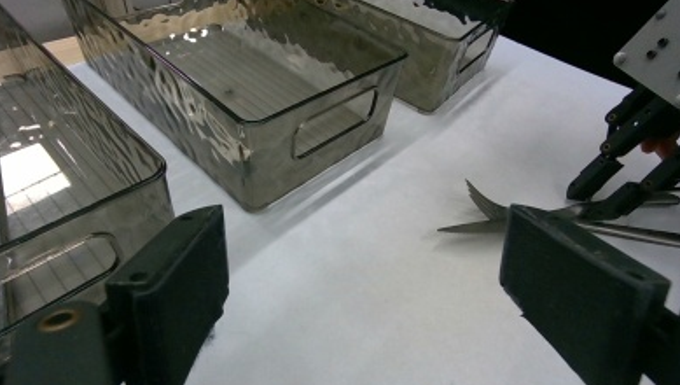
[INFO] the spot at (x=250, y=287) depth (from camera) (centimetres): 22.1
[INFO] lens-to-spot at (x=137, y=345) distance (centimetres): 6.4
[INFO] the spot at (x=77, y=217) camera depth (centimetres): 14.9
